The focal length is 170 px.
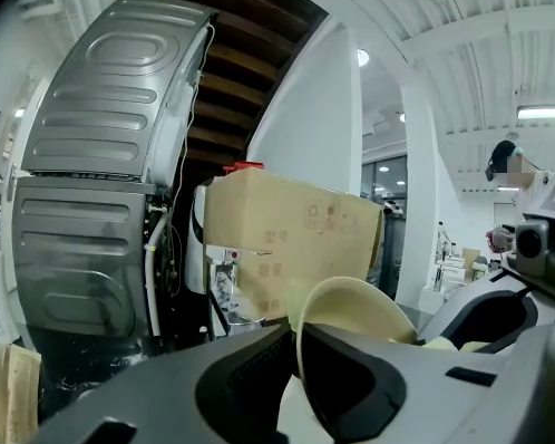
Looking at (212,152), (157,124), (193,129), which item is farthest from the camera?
(212,152)

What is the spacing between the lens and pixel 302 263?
1.306 ft

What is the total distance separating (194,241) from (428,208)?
5.925ft

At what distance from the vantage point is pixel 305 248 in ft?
1.307

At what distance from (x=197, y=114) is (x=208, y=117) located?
111 millimetres

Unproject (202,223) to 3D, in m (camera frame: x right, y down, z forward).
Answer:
(-0.530, 0.007, 1.155)

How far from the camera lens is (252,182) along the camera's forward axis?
1.051 feet

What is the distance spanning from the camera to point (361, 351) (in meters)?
0.055

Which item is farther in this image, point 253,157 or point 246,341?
point 253,157

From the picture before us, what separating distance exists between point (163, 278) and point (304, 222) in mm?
589

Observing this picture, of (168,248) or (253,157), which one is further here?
(253,157)

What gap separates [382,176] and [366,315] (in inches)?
208.46

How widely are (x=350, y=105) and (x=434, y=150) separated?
0.901m

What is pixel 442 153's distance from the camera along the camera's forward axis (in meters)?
2.127

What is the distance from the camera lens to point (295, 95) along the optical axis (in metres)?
1.310

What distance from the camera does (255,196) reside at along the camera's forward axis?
326 millimetres

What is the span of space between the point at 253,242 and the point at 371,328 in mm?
256

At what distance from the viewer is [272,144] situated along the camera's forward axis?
1586 millimetres

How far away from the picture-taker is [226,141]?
175.7 centimetres

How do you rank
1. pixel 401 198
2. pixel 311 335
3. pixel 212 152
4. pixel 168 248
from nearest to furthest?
pixel 311 335
pixel 168 248
pixel 212 152
pixel 401 198

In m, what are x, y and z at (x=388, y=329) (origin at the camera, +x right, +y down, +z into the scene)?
(0.098, 0.097, 0.114)

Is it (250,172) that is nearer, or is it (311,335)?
(311,335)

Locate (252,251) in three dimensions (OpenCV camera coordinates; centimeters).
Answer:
(-5.1, 5.9, 33.3)
